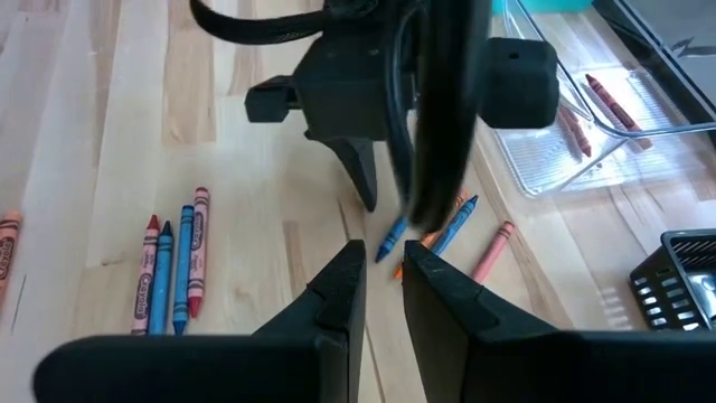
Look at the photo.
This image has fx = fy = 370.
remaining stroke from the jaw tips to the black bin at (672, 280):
10.0cm.
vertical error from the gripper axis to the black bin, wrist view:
7.2cm down.
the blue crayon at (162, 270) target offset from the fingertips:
13.6cm left / 7.0cm down / 10.9cm forward.
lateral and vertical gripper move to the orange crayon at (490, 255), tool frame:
8.8cm right / 7.6cm down.
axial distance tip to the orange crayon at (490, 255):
14.1cm.
